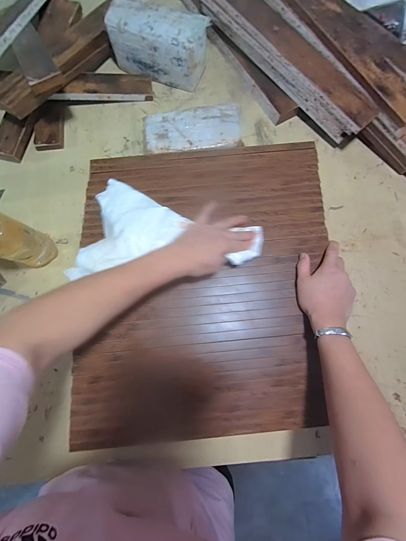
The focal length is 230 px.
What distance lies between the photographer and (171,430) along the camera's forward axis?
14.40 inches

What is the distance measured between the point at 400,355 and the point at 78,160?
80.3 centimetres

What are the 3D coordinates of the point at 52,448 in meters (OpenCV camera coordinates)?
(-0.269, 0.318, 0.406)

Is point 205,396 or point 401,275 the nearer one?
point 205,396

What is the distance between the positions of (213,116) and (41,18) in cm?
56.0

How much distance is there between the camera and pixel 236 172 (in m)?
0.460

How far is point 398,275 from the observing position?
479mm

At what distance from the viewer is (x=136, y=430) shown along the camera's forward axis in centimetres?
36.5

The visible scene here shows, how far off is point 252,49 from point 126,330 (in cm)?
66.5

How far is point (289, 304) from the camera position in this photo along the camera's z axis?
401 mm

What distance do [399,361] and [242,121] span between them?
24.26 inches

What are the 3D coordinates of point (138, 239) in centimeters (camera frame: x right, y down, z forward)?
(-10.7, -5.1, 37.9)

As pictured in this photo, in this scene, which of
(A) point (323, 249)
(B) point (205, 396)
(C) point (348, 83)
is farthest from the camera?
(C) point (348, 83)

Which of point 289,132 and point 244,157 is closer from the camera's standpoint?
point 244,157

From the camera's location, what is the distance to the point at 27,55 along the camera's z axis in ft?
1.549

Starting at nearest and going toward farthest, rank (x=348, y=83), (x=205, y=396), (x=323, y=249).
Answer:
(x=205, y=396) < (x=323, y=249) < (x=348, y=83)

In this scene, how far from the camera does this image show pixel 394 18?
1.505 feet

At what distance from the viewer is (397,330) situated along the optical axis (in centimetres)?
45.5

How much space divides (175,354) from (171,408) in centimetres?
8.4

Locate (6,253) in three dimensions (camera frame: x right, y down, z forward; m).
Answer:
(-0.335, -0.029, 0.387)

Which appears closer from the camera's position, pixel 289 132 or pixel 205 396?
pixel 205 396

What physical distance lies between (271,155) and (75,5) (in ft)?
2.184

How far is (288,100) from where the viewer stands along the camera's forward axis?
0.526 m
